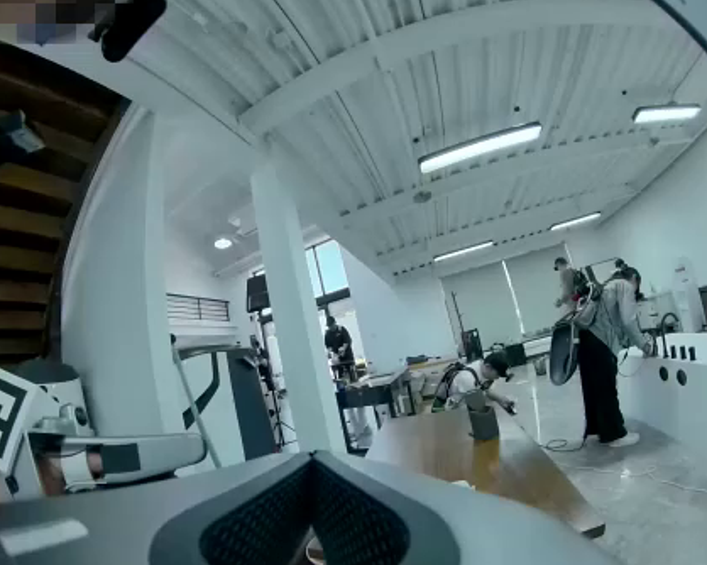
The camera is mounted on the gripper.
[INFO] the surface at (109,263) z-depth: 0.98 metres
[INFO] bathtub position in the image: bathtub not found
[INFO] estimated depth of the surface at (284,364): 1.50 metres
